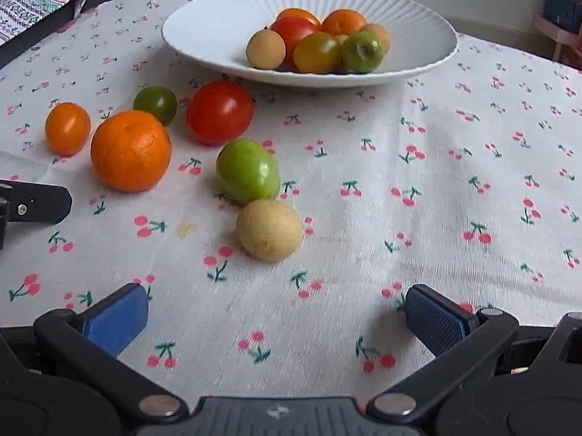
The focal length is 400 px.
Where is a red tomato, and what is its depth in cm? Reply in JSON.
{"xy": [219, 111], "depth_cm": 20.8}
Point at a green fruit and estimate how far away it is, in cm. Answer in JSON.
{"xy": [248, 171], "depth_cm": 17.5}
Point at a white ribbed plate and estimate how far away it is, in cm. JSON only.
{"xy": [215, 14], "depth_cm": 29.8}
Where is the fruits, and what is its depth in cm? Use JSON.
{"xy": [363, 52], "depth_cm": 22.2}
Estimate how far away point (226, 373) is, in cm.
12.8
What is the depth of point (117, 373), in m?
0.06
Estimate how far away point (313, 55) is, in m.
0.24
